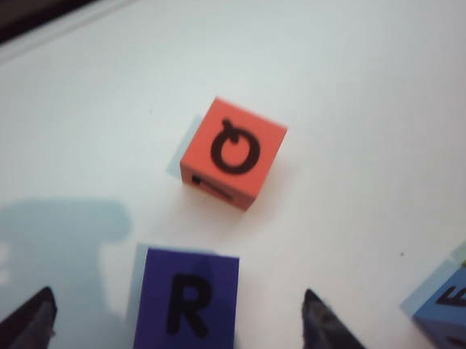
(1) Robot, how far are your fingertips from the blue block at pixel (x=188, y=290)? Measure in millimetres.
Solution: That's about 106 mm.
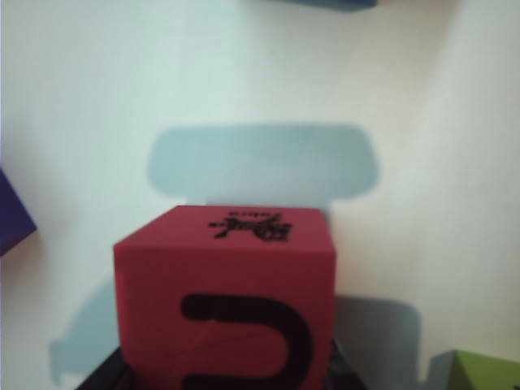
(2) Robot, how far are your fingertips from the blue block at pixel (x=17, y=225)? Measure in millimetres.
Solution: That's about 114 mm.
